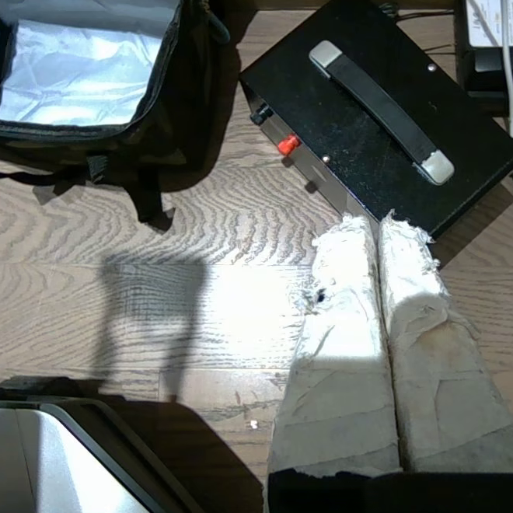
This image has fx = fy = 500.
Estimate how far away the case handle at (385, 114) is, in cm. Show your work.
Actual size ≈ 20.3 cm
Opposite edges: (317, 45), (449, 178)
Apparent size = sqrt((449 - 317)^2 + (178 - 45)^2) = 187 px
Distance from the camera = focal length * actual size / apparent size = 500 * 20.3 / 187 = 54.3 cm
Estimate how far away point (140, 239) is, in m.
0.664
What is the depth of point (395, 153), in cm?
52.2
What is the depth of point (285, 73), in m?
0.544
